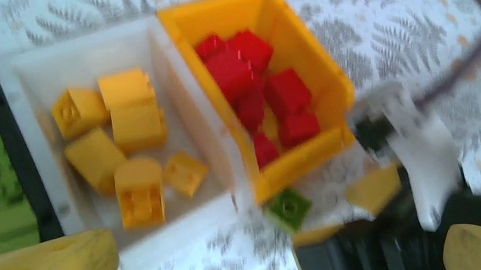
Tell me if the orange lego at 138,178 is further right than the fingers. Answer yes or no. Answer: No
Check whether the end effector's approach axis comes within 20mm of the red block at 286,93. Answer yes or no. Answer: No
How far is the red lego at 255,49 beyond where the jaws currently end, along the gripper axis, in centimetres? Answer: To be level with the red lego at 255,49, the gripper must still advance 27.1cm.
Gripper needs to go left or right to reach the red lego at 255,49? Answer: To bring the tool in line with the red lego at 255,49, nudge it left.
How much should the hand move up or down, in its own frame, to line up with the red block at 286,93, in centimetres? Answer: The up/down move of the end effector in its own frame that lines it up with the red block at 286,93 is 4.6cm down.
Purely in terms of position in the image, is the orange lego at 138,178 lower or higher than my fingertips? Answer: In the image, the orange lego at 138,178 appears higher than the fingertips.
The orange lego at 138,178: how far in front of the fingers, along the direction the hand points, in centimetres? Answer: The approach depth from the fingertips to the orange lego at 138,178 is about 13.3cm.
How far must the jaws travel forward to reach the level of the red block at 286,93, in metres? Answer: The red block at 286,93 lies ahead of the gripper tips, along the gripper axis, by 0.237m.
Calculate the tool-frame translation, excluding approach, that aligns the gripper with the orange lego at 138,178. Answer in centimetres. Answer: Aligning the claw with the orange lego at 138,178 in the gripper frame takes 10.4cm to the left and 7.4cm down.
